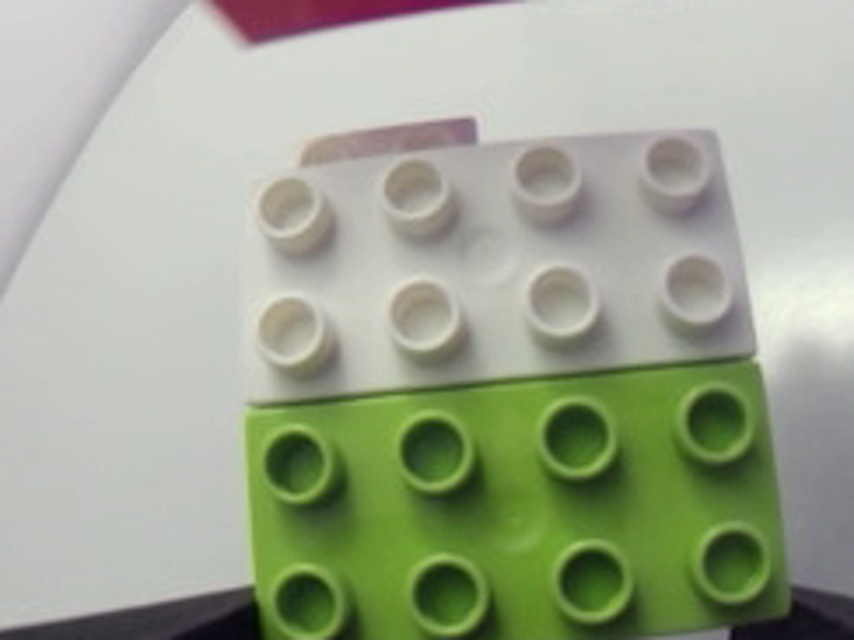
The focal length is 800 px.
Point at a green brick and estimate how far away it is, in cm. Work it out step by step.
Location: (488, 519)
Endpoints: (254, 542), (776, 489)
Span in the image = sqrt((776 - 254)^2 + (542 - 489)^2) = 525 px
True span: about 6.6 cm
Depth = focal length * true span / span in the image = 800 * 6.6 / 525 = 10.1 cm
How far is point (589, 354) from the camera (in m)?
0.100
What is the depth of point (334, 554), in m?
0.096
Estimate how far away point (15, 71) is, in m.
0.577
